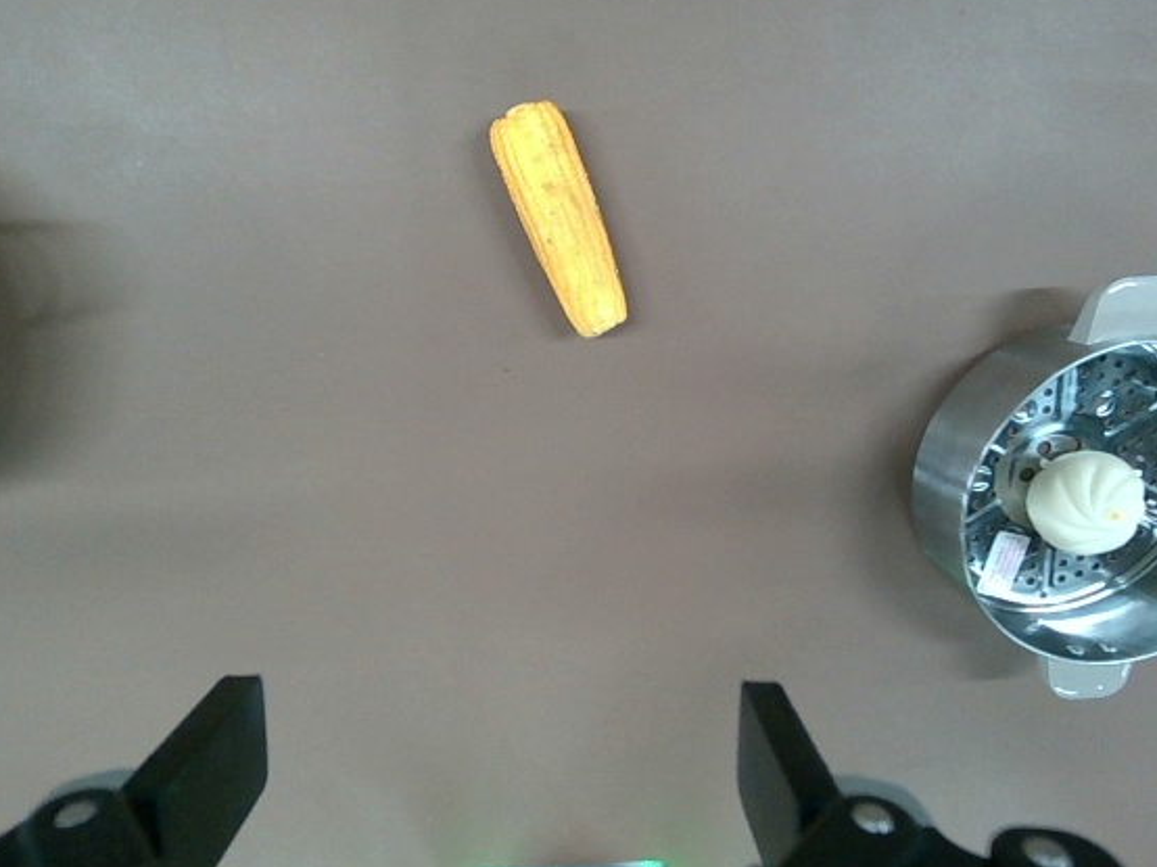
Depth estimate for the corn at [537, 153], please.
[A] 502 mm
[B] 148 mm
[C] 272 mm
A
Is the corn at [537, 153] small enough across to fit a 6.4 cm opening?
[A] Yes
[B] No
A
